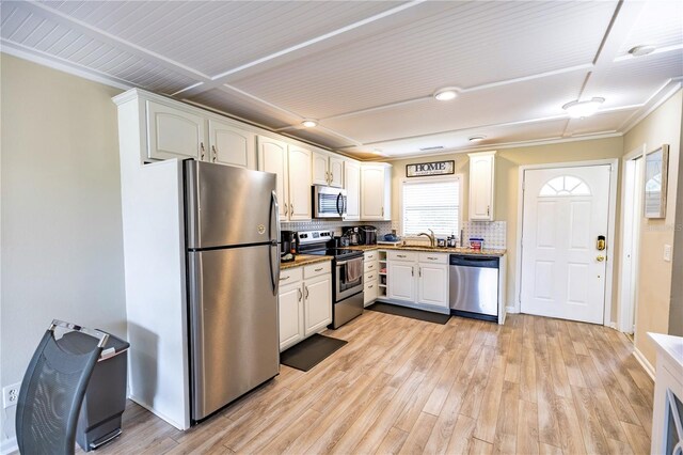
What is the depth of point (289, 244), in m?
3.412
